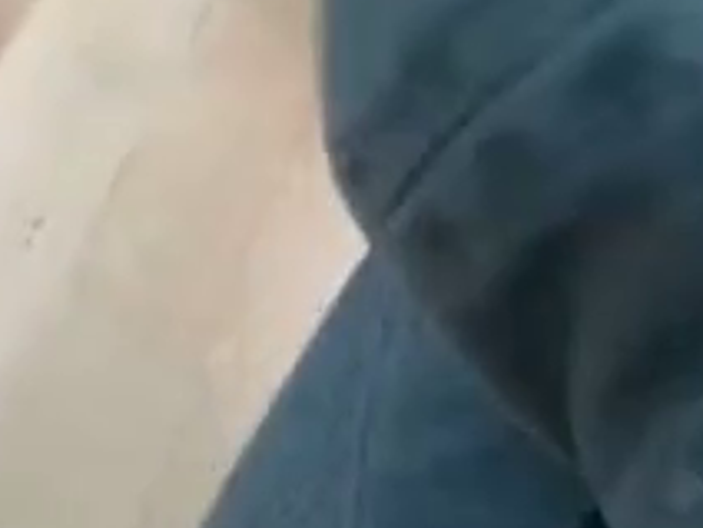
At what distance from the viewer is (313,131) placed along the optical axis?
1.340ft

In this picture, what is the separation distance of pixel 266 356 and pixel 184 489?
2.09 inches

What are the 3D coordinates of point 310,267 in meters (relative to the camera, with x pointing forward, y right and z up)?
(0.382, -0.013, -0.002)

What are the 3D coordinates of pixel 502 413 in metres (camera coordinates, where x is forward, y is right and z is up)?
(0.109, 0.016, -0.015)

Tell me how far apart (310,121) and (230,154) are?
36mm

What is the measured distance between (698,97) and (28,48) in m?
0.33

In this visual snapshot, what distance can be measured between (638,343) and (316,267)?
29.8 centimetres

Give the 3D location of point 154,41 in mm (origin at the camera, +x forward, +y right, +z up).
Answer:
(400, -66, 76)

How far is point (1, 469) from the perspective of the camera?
1.036 feet

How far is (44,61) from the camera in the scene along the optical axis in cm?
38.0

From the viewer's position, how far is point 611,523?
0.09 m

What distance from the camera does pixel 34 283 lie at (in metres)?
0.34

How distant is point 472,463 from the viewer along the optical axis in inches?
4.39

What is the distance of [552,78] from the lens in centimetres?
9.2

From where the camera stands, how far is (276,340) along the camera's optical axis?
36.5 cm

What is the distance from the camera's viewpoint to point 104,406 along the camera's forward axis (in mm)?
334

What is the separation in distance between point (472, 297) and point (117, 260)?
0.27m
